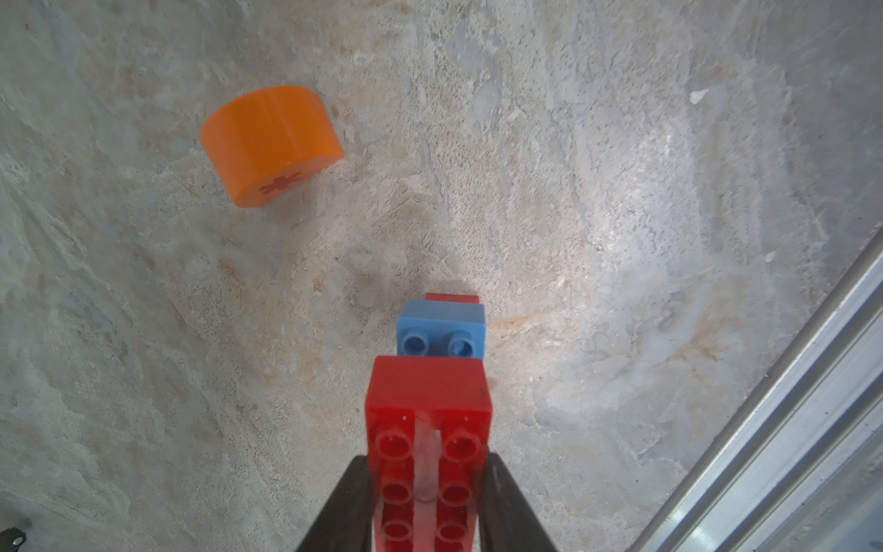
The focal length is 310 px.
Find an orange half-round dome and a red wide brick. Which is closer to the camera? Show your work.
Orange half-round dome: pixel (270, 144), depth ≈ 13.6 cm
Red wide brick: pixel (428, 387), depth ≈ 8.2 cm
Compare the depths: 8.2 < 13.6
Closer: red wide brick
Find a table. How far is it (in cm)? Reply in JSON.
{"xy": [621, 191], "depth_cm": 15.1}
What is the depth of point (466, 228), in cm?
16.6
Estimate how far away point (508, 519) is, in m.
0.065
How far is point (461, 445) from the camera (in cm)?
7.9
